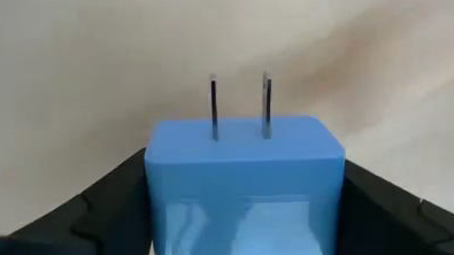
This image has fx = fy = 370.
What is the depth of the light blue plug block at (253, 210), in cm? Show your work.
True size ≈ 4.2 cm
Opposite edges: (152, 210), (338, 210)
Size in the image = 338 − 152 = 186 px
Depth = focal length × true size / size in the image = 370 × 4.2 / 186 = 8.4 cm
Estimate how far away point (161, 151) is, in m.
0.09
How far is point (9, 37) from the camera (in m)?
0.11
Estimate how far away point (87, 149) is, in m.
0.13
